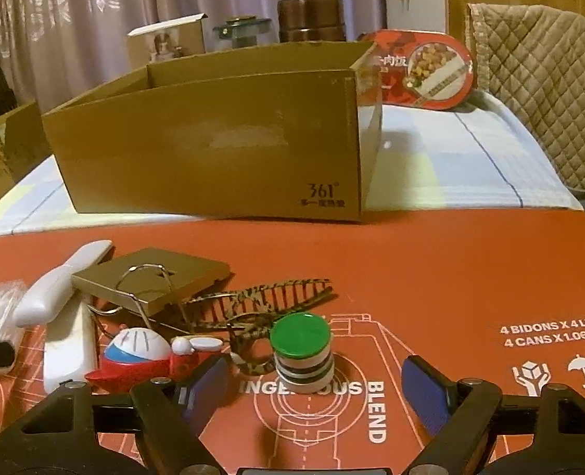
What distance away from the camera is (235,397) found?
197 mm

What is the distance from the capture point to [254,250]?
0.313 meters

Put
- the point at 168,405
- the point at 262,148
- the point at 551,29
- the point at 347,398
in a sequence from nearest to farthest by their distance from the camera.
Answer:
the point at 168,405 → the point at 347,398 → the point at 262,148 → the point at 551,29

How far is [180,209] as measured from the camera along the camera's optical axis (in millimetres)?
370

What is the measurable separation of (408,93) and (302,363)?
0.530 meters

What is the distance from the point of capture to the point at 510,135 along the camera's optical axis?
18.62 inches

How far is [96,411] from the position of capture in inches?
3.12

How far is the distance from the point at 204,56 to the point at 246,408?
0.452 meters

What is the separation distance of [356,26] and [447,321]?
143.7 cm

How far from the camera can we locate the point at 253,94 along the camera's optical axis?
0.280 metres

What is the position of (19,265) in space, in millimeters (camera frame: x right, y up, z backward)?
(-295, -23, -344)

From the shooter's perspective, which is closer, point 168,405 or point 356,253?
point 168,405

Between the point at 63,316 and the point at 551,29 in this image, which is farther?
the point at 551,29

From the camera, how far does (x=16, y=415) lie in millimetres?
189

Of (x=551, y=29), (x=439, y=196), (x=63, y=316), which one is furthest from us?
(x=551, y=29)

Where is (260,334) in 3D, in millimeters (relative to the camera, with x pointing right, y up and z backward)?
(-20, -58, -231)

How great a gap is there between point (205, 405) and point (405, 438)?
11.1cm

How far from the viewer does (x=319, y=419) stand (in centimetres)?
18.0

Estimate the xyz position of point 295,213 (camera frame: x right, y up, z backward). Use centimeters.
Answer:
(0.3, 2.1, -33.6)

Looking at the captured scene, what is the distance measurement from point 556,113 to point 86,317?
79.9 cm

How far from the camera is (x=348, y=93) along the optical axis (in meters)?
0.262

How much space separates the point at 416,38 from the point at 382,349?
1.731 feet

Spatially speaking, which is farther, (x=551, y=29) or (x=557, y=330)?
(x=551, y=29)
